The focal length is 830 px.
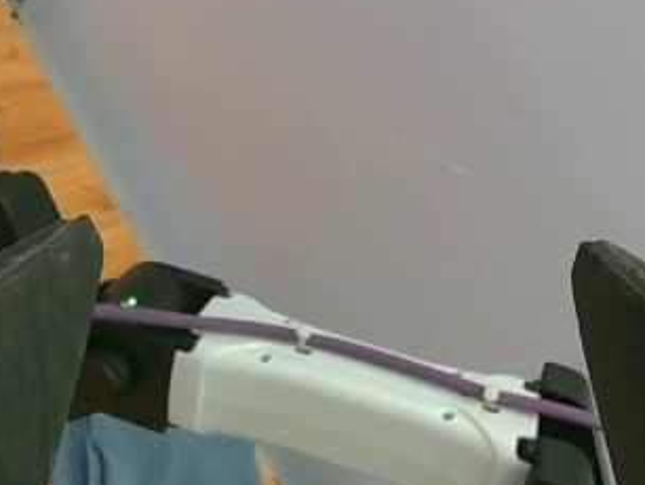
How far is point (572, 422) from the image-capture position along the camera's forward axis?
42.0 centimetres

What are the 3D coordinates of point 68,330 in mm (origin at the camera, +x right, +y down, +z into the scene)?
(-42, 14, 139)

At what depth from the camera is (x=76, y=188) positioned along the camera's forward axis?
85.6cm

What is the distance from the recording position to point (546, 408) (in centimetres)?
41.8

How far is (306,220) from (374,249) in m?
0.08

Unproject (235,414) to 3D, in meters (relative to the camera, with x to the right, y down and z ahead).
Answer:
(-0.044, 0.085, 0.423)

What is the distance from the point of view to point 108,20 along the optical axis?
91.8 cm

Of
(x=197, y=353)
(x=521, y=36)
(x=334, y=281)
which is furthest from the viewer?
(x=334, y=281)

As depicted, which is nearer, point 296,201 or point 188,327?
point 188,327

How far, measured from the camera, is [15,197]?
426 mm

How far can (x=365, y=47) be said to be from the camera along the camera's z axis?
2.588ft

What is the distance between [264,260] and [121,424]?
239mm

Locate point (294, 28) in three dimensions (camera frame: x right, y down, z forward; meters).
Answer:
(-0.029, -0.217, 0.818)

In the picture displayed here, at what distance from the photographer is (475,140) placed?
761mm

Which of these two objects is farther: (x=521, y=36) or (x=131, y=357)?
(x=521, y=36)

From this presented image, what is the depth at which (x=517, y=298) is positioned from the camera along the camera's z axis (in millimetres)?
776

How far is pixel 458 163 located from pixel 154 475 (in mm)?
387

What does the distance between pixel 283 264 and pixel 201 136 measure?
166 mm

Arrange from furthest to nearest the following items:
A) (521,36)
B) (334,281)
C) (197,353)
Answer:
(334,281)
(521,36)
(197,353)

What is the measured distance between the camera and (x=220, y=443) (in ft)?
2.64

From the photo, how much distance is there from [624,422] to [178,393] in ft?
1.05

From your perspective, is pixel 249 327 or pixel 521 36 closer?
pixel 249 327

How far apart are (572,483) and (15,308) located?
1.038ft
